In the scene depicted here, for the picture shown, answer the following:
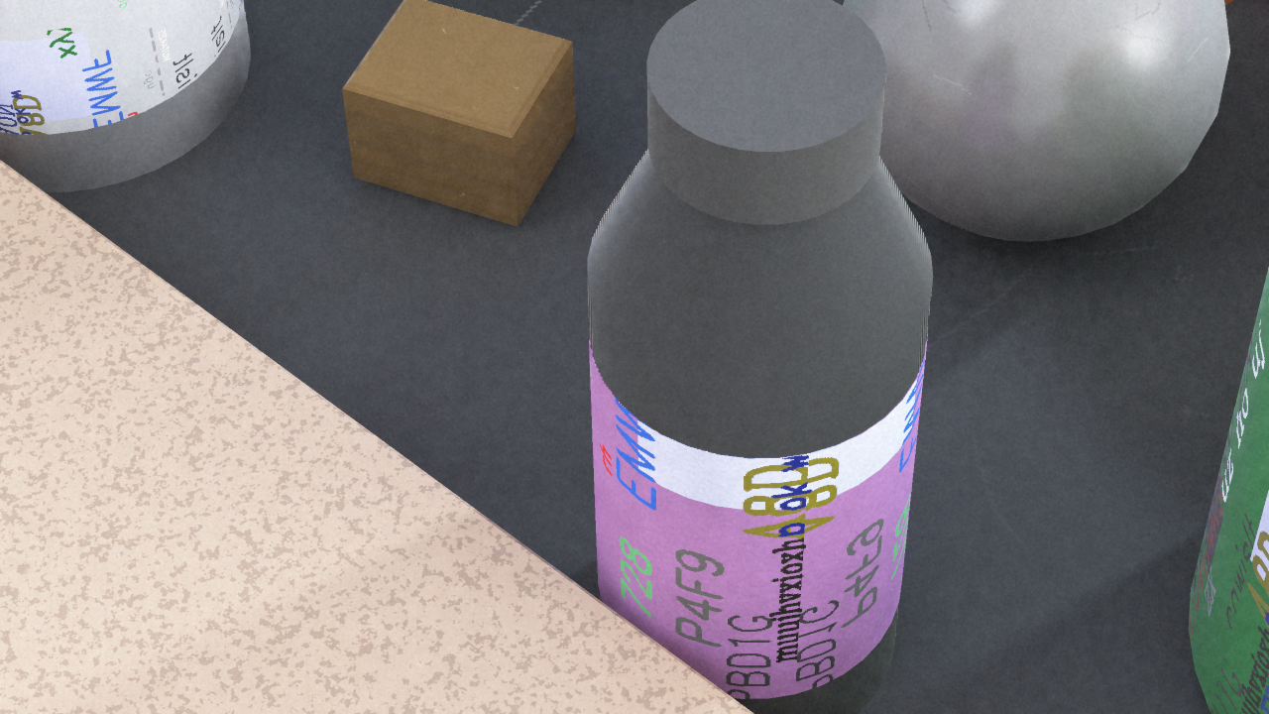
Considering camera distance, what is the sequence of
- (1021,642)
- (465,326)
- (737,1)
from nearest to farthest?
(737,1) < (1021,642) < (465,326)

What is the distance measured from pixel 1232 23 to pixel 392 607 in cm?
21.7

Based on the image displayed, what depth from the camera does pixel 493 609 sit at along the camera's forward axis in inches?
16.09

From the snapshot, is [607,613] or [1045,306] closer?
[607,613]

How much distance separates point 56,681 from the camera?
40.1 cm

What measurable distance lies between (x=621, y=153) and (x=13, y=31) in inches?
4.37

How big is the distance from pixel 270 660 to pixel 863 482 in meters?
0.092

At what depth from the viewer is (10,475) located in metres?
0.426

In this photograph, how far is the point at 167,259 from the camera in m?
0.493

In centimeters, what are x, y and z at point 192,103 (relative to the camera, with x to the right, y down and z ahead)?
(-8.0, -4.6, 50.4)

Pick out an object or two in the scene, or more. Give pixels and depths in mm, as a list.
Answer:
- block [461,109]: 481 mm

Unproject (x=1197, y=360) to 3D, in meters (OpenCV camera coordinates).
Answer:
(0.097, 0.001, 0.474)

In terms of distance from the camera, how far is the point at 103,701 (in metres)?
0.399

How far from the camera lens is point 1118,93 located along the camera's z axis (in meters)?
0.447

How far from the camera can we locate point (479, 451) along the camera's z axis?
463mm

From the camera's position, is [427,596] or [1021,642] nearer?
[427,596]

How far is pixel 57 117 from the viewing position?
19.26 inches

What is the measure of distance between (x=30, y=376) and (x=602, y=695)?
0.110 meters
